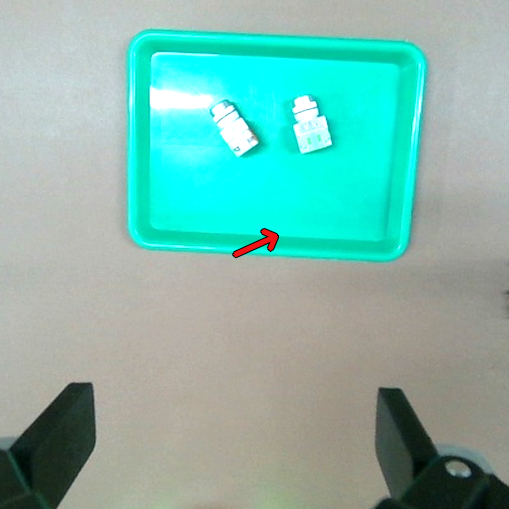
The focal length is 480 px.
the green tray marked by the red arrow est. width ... 340 millimeters
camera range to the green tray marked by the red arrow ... 601 millimeters
